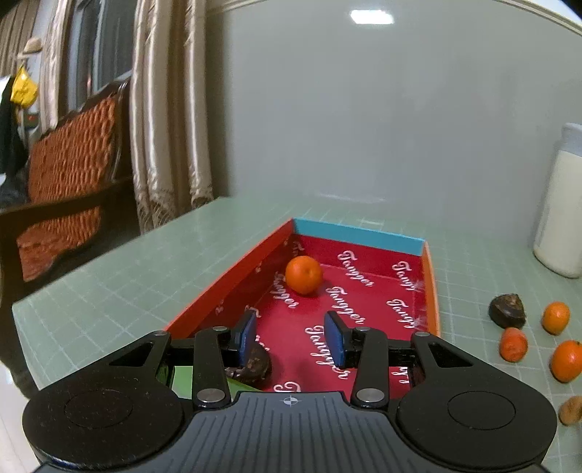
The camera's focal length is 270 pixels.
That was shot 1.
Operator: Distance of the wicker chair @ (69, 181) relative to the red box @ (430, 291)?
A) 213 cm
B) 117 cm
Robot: B
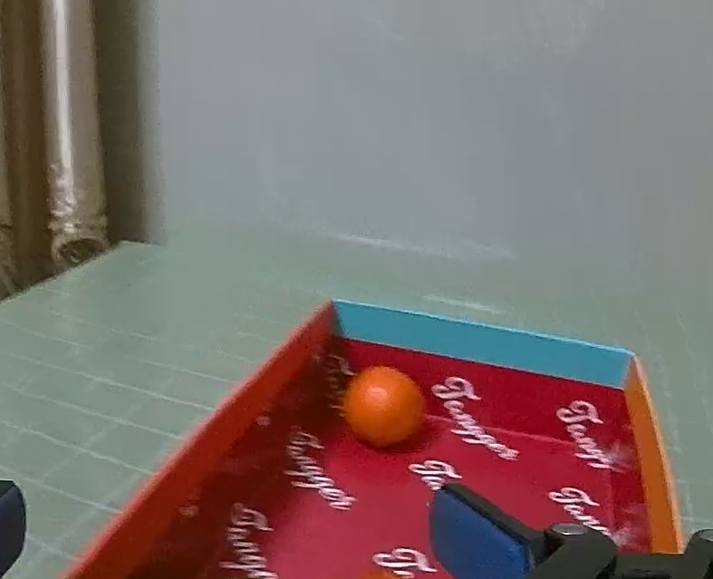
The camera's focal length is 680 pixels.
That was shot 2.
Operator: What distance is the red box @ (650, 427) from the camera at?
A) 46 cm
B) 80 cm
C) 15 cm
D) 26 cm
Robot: D
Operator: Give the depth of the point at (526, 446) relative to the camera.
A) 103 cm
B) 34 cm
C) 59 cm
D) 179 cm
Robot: B
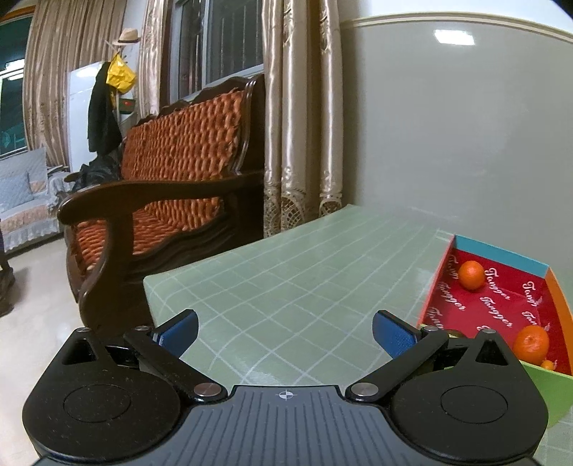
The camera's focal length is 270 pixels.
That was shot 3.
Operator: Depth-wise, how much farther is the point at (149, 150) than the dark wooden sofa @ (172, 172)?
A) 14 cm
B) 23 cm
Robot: B
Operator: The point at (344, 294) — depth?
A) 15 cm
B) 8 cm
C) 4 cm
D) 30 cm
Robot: D
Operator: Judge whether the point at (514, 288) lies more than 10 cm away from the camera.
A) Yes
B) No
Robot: A
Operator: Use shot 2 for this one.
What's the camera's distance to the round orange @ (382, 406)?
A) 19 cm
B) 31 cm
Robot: B
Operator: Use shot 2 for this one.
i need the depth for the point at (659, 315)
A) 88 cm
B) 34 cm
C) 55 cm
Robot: C
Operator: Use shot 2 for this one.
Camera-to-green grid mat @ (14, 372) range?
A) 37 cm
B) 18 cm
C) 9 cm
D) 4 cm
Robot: A
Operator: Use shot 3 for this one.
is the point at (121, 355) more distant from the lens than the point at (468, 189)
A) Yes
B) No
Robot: B
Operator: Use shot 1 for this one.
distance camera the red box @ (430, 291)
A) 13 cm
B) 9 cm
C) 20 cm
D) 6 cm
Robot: C
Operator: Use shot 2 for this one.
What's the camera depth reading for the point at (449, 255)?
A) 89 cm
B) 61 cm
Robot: B
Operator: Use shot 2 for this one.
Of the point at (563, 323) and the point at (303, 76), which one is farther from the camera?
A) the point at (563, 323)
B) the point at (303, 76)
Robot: B
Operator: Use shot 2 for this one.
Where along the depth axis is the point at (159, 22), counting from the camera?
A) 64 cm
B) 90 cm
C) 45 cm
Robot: A
